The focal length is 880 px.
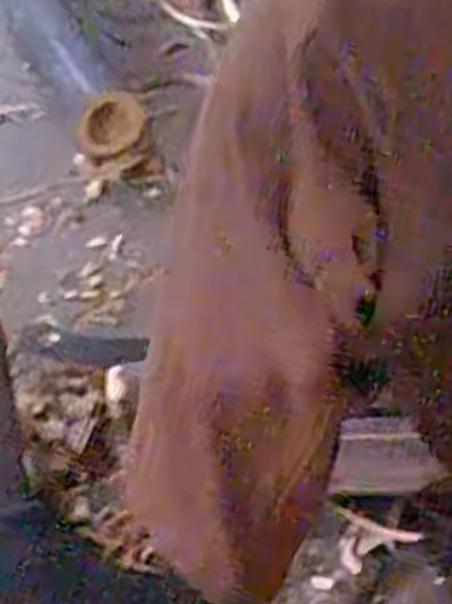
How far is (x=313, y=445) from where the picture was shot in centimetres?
68.6

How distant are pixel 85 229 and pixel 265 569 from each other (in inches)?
15.93

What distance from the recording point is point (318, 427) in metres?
0.68

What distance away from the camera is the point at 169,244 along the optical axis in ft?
2.94

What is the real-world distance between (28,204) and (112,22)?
0.29 meters

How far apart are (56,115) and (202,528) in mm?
534

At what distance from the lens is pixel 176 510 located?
2.262 ft

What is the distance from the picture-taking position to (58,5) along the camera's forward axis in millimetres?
1112

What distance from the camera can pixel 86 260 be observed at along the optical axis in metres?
0.88

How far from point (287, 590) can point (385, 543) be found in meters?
0.08

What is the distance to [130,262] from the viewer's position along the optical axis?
880 millimetres

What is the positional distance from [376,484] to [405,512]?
30mm

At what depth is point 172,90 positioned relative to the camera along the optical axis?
1.03m

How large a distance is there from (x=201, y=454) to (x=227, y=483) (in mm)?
31

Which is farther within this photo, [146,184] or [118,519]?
[146,184]

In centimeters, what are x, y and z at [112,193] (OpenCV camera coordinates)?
(-12.0, -11.2, 93.5)

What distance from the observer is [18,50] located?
1.08m

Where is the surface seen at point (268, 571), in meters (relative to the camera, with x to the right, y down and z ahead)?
(0.033, 0.207, 0.668)

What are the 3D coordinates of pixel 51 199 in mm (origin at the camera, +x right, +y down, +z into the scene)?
(-185, -107, 938)

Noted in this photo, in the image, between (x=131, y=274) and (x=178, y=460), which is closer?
(x=178, y=460)
